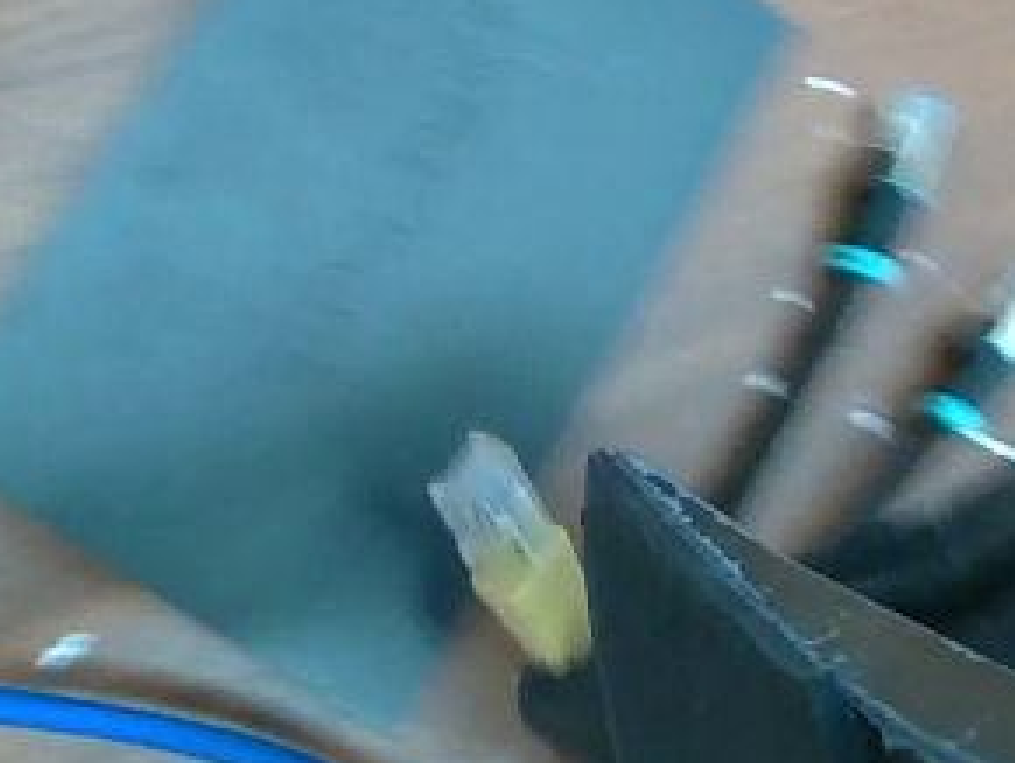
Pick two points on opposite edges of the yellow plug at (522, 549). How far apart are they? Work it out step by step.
Physical span ≈ 1.4 cm
Endpoints: (473, 582), (558, 526)
Apparent span = √((558 - 473)² + (582 - 526)²) = 102 px
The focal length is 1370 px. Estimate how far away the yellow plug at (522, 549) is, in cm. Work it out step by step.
Distance = focal length · physical span / apparent span = 1370 · 1.4 / 102 = 18.8 cm
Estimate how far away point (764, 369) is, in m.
0.288
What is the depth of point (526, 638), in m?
0.196
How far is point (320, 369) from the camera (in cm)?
24.3
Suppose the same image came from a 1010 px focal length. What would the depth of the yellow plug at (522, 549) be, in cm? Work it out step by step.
Distance = focal length · physical span / apparent span = 1010 · 1.4 / 102 = 13.9 cm
